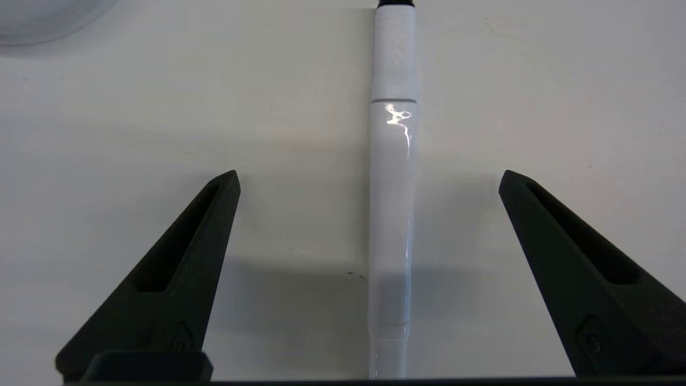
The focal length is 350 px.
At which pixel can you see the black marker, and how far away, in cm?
(391, 214), 12.7 cm

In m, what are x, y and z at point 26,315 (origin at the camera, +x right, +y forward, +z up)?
(-0.127, 0.135, -0.046)

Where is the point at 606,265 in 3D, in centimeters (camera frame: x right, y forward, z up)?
(6.1, 8.1, -1.6)

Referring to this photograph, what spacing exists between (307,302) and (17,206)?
0.12 metres

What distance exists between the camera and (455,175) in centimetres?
13.8

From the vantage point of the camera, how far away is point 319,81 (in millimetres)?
133

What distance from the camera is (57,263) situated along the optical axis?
0.440 feet

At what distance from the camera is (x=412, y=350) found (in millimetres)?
144

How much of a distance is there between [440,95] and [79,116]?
139 millimetres

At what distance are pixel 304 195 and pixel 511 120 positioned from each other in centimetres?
8.8

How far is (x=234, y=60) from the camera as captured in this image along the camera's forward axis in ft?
0.43

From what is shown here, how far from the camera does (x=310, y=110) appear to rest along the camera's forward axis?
134 mm

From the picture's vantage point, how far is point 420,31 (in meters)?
0.13

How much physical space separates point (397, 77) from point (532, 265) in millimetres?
76

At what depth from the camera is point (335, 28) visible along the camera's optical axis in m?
0.13
